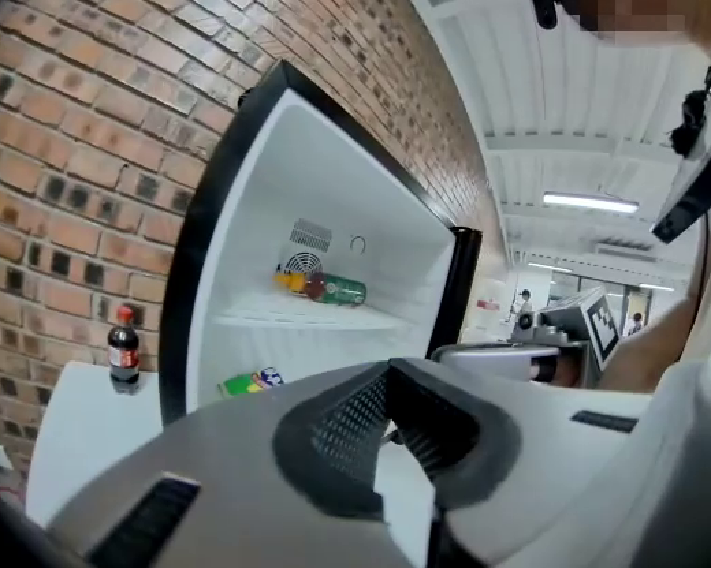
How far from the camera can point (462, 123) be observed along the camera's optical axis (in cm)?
106.4

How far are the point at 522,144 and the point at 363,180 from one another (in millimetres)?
2200

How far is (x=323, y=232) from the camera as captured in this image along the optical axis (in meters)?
0.420

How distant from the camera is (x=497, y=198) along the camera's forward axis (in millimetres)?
2145

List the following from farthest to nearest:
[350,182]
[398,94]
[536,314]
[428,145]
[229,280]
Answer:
[428,145]
[398,94]
[229,280]
[350,182]
[536,314]

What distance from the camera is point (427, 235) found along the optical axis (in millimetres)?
394

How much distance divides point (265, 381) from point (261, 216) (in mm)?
287

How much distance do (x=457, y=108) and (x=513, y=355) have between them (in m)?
1.579

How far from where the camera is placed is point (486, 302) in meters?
1.452

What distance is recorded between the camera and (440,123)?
0.876 metres

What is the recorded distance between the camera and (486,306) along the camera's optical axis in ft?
4.759

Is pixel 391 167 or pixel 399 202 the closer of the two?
pixel 391 167

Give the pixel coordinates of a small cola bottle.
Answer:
(125, 347)

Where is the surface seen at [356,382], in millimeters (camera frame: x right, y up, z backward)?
(0, -44, -89)

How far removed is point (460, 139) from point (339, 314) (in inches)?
57.69

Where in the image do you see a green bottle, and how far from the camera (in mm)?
[334, 288], 382 mm

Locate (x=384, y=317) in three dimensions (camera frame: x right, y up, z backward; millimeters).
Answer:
(60, -70, -421)

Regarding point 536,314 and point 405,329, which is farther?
point 405,329

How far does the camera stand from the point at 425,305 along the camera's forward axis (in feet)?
1.319
